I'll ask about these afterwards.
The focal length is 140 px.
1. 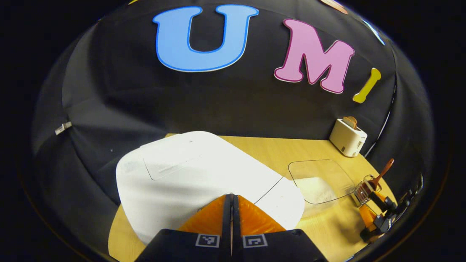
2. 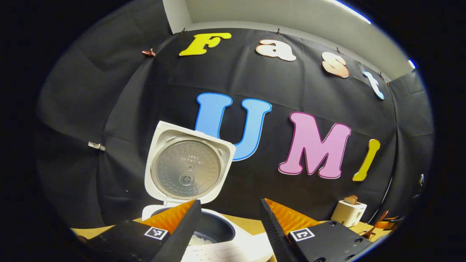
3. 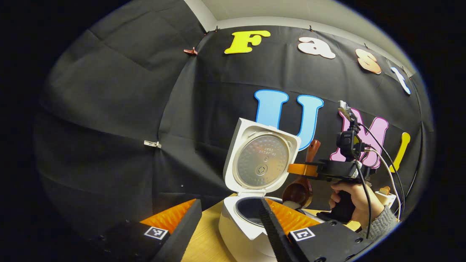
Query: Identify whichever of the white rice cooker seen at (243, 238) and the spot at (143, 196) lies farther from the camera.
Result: the spot at (143, 196)
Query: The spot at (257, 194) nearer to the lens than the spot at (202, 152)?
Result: yes
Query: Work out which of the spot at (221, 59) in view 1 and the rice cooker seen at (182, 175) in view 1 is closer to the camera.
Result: the rice cooker seen at (182, 175) in view 1
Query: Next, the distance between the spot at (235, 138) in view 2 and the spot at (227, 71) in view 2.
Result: around 15.5 inches
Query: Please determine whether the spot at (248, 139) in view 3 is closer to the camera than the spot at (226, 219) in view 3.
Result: no
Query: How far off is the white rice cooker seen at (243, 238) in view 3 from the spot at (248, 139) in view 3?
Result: around 11.4 inches
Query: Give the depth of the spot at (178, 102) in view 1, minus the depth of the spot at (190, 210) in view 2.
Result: 13.8 inches
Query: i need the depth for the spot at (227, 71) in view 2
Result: around 24.9 inches
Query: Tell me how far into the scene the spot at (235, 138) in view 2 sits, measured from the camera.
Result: around 22.1 inches
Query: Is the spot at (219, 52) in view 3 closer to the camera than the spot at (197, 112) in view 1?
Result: no
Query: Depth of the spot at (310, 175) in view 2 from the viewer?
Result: around 20.2 inches
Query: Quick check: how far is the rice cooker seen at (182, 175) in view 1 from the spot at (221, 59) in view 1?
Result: around 14.7 inches
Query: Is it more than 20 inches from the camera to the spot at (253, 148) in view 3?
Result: no
